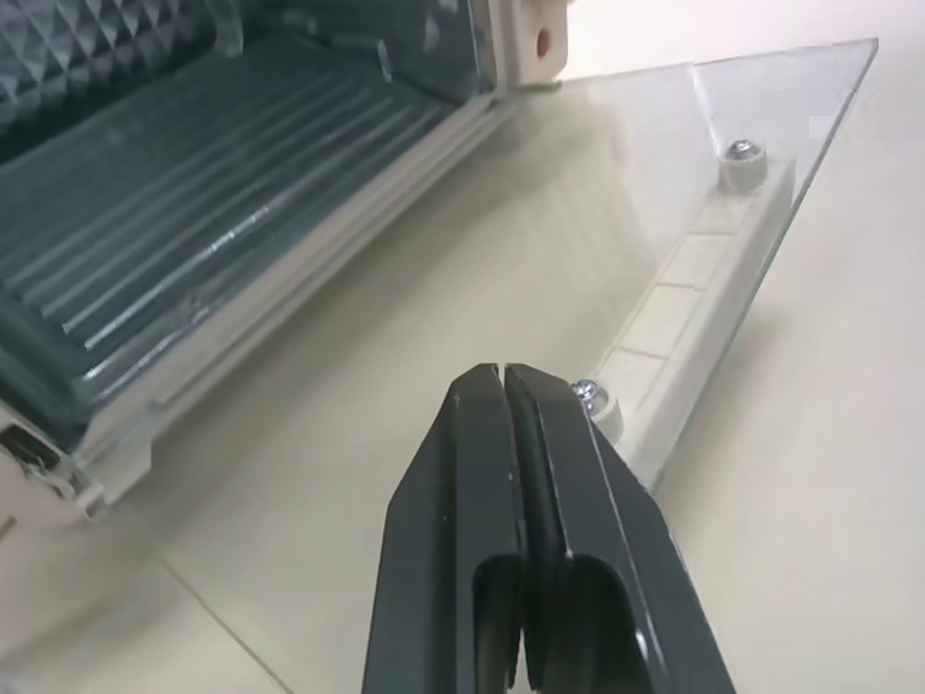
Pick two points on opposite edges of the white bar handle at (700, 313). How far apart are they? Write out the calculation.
Physical span ≈ 2.6 cm
Endpoints: (649, 286), (735, 331)
Span in pixels = √((735 - 649)² + (331 - 286)²) = 97 px
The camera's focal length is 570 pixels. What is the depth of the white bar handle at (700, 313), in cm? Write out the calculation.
Depth = focal length × physical span / span in pixels = 570 × 2.6 / 97 = 15.3 cm
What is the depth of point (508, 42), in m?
0.264
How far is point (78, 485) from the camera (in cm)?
16.1
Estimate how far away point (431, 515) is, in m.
0.064
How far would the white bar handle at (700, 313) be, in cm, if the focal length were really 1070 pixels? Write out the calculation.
Depth = focal length × physical span / span in pixels = 1070 × 2.6 / 97 = 28.7 cm
